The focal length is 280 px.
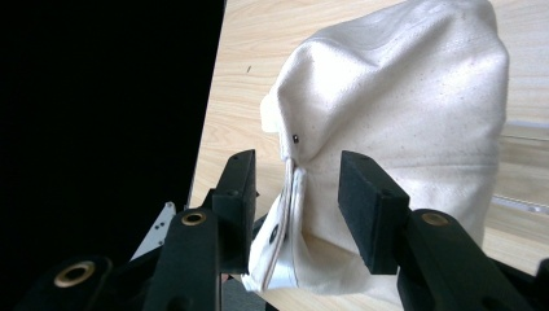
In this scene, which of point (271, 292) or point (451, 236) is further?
point (271, 292)

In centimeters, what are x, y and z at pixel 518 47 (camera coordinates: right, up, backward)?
(23.7, 10.4, -27.1)

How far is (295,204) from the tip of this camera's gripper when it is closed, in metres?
0.016

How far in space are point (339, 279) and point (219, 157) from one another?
43.4 cm

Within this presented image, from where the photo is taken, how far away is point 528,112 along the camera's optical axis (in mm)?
263

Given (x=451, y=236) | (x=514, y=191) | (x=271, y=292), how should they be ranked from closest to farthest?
1. (x=451, y=236)
2. (x=514, y=191)
3. (x=271, y=292)

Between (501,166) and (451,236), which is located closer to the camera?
(451,236)

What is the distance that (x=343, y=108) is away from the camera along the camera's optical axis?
146 millimetres

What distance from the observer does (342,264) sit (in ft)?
0.482

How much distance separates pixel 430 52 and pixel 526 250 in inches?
9.52

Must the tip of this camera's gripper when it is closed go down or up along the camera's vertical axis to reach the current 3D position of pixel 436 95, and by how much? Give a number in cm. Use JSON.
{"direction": "up", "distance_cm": 3.7}

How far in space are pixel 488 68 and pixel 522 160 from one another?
192 millimetres

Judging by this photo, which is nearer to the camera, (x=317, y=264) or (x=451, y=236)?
(x=451, y=236)

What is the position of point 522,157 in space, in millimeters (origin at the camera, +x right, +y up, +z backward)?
(234, -2, -263)

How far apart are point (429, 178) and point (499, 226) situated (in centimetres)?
20.3

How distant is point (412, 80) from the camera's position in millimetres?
145

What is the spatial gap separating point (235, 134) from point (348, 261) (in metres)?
0.410

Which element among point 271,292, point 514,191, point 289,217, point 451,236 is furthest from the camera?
point 271,292

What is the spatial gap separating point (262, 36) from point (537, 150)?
40.9cm

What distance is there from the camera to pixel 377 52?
0.476 feet

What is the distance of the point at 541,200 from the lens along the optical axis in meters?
0.254

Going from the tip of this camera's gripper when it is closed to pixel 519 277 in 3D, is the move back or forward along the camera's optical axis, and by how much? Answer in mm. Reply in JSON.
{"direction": "back", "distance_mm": 51}

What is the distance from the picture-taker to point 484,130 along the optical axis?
5.26 inches

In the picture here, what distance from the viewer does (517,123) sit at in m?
0.268

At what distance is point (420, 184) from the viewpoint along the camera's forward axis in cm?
14.1

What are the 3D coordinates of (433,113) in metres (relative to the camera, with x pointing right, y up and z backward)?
(0.081, 0.021, -0.143)

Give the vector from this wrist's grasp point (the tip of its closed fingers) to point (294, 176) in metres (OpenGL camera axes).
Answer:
(-0.001, -0.002, 0.003)
